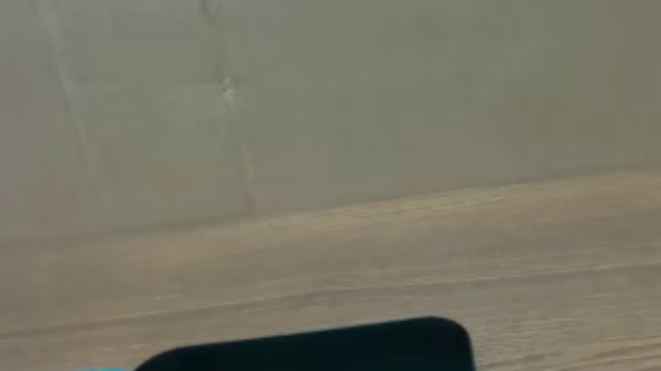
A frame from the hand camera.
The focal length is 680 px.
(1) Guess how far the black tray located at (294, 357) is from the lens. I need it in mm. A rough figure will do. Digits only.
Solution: 382
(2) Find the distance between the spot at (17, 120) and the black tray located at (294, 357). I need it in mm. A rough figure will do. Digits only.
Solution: 411
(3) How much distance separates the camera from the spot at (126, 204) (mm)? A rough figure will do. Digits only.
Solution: 675
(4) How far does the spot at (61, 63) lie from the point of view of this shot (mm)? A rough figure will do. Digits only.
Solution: 631
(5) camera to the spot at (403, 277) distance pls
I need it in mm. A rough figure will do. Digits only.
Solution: 501
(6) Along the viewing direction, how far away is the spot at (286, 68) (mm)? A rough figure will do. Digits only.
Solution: 608
